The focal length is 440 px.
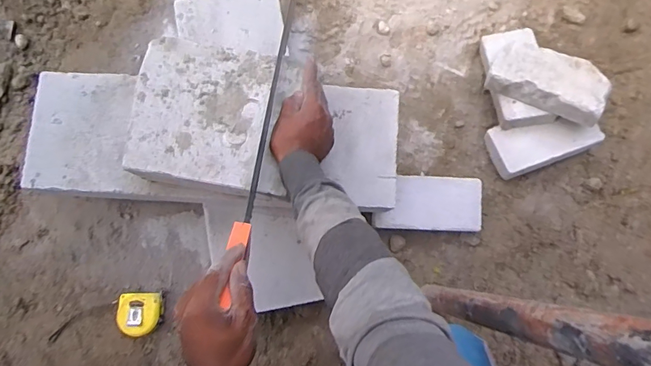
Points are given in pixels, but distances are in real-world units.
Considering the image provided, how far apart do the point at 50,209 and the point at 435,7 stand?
87.2 centimetres

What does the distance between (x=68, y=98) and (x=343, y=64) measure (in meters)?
0.504

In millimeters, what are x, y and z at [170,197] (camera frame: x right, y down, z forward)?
(-250, 23, 712)

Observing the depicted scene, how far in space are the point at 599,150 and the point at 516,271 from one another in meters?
0.298

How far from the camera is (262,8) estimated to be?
0.836 meters

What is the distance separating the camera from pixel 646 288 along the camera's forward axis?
81.7 cm

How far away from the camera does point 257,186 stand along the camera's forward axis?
1.953 feet

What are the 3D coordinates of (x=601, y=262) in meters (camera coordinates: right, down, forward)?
(0.522, 0.150, 0.831)

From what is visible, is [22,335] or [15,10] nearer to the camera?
[22,335]

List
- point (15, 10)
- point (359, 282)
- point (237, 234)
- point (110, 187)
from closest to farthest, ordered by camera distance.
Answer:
point (359, 282), point (237, 234), point (110, 187), point (15, 10)

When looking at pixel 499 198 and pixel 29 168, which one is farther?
pixel 499 198

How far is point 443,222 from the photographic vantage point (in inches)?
32.28

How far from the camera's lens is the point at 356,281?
1.389ft

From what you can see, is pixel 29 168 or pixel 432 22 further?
pixel 432 22

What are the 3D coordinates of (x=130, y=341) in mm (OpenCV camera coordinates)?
(-352, 286, 793)

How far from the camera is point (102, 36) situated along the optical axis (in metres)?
0.960

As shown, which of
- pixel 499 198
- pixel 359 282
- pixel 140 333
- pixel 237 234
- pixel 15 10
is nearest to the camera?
pixel 359 282

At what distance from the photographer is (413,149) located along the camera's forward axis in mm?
882

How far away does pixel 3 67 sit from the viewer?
0.959m

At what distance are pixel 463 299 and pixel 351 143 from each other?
0.289m

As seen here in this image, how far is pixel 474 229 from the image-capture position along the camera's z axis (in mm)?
819

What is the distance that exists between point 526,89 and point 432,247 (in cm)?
33.8

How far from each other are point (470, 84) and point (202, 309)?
0.718 meters
